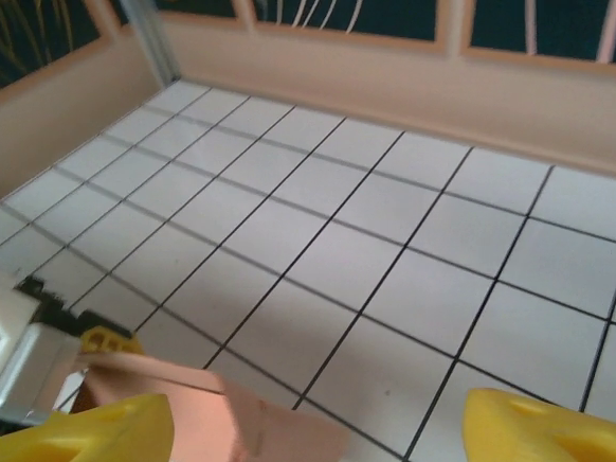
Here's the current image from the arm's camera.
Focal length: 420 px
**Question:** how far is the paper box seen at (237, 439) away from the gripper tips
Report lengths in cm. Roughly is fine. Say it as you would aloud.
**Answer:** twelve centimetres

